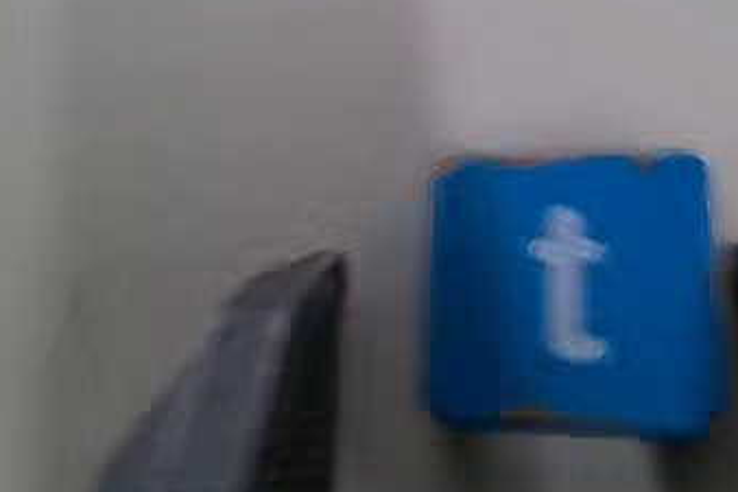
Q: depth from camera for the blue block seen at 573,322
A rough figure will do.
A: around 4 inches
